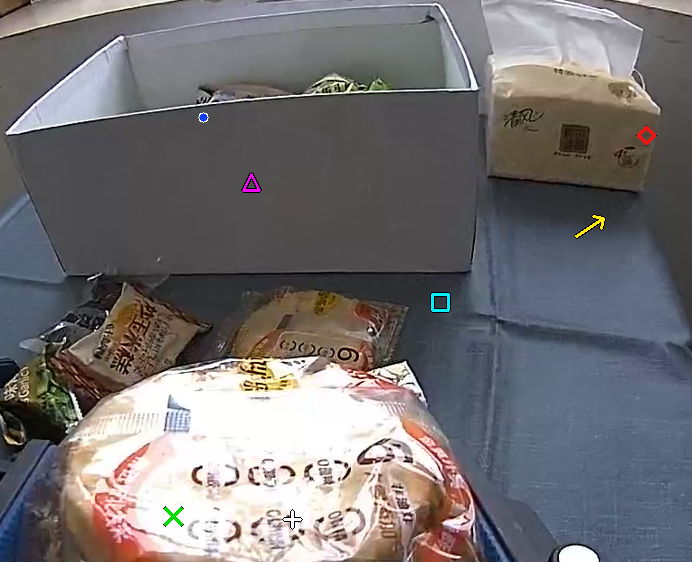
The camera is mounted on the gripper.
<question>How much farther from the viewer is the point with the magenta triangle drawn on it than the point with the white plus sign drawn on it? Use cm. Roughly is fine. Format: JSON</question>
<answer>{"result_cm": 22}</answer>
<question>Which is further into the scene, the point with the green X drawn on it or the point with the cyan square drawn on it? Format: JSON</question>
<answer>{"result": "point with the cyan square drawn on it"}</answer>
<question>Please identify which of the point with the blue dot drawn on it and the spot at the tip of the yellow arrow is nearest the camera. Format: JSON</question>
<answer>{"result": "point with the blue dot drawn on it"}</answer>
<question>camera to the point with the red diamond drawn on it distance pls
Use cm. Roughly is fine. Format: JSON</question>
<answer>{"result_cm": 37}</answer>
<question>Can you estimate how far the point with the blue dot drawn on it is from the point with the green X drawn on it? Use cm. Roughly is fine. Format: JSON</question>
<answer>{"result_cm": 24}</answer>
